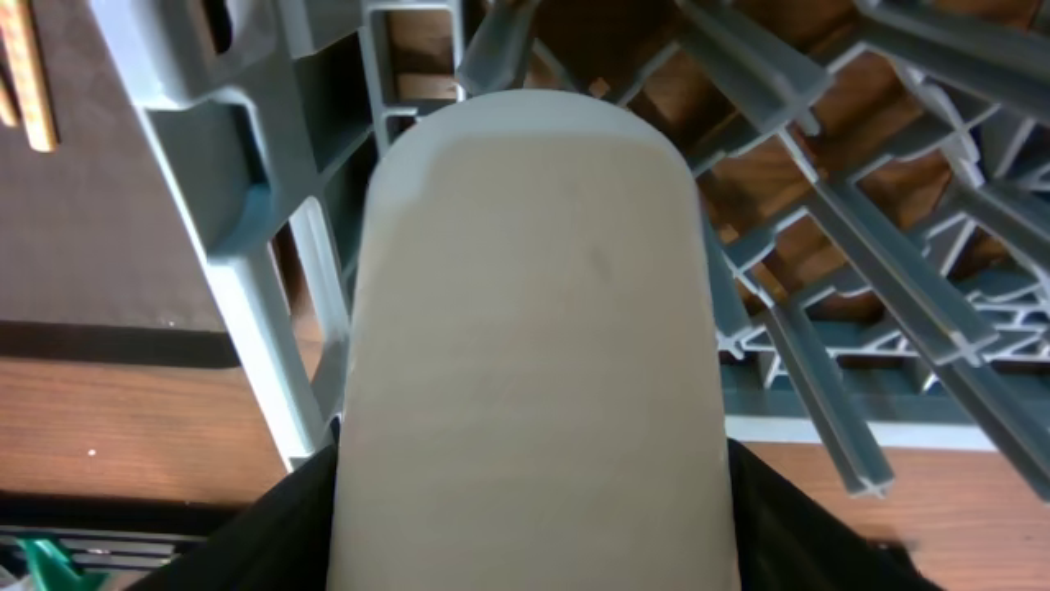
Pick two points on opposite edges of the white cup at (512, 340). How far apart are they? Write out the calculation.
True span ≈ 6.0 cm
Edge pixels: (351, 340), (714, 340)
Apparent span = 714 - 351 = 363 px
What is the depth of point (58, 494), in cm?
35.4
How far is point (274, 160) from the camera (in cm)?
11.7
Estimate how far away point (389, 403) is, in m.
0.08
